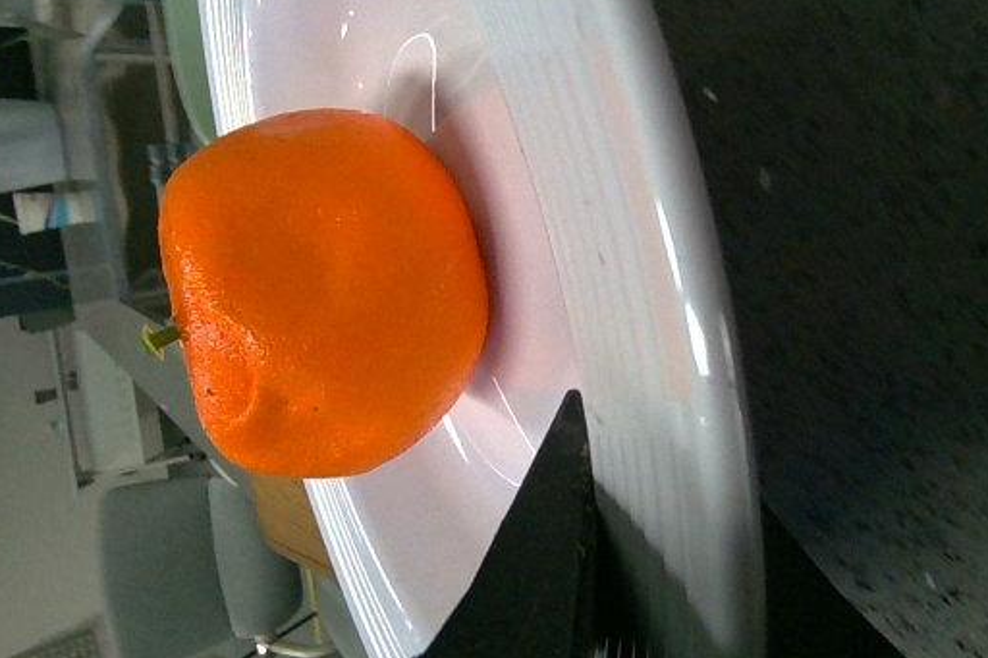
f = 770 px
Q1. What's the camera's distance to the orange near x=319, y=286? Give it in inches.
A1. 5.0

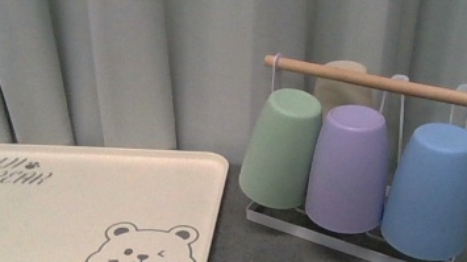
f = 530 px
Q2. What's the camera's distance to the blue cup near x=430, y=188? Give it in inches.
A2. 17.2

